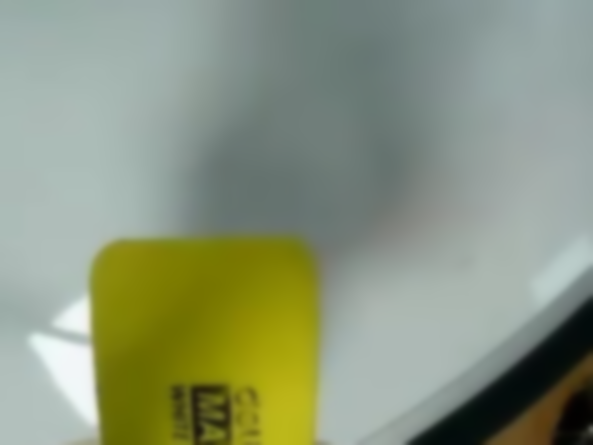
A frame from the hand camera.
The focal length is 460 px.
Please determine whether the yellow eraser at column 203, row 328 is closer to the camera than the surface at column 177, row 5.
Yes

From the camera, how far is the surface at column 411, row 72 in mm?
198 millimetres

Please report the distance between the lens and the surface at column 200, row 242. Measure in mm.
88 millimetres

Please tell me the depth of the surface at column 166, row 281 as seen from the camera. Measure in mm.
85 millimetres

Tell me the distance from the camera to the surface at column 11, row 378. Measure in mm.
172 millimetres

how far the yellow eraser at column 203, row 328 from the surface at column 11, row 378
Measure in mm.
150 millimetres

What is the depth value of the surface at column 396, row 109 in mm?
198 millimetres

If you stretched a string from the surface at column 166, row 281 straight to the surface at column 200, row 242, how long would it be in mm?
10 millimetres

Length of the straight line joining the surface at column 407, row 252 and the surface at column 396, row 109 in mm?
64 millimetres

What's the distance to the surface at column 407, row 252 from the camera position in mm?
205 millimetres

